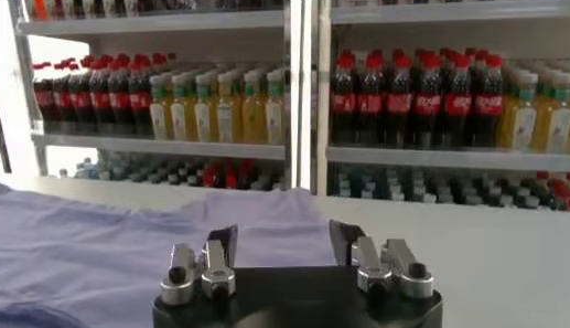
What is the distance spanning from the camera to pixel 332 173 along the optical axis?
117.2 cm

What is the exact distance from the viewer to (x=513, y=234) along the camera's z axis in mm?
398

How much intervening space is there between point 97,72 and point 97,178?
36.4cm

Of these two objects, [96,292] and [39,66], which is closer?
[96,292]

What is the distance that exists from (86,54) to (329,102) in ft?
3.691

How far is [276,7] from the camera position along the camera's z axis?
98.0 cm

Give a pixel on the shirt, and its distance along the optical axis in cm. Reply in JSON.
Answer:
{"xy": [52, 262], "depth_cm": 35.4}

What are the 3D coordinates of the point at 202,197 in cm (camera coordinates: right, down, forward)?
(-11.3, 4.5, 49.6)

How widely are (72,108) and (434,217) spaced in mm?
1161

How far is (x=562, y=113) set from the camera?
33.74 inches

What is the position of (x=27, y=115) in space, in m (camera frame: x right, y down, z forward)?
(-1.441, -0.271, 1.986)

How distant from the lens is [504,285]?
12.55 inches

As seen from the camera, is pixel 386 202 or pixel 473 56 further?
pixel 473 56

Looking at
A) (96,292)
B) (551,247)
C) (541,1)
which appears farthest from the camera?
(541,1)

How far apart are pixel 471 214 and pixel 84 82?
1.143 m

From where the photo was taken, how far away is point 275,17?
0.940 m

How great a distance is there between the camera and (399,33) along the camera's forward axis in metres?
1.184

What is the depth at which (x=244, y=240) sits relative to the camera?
39.3 cm
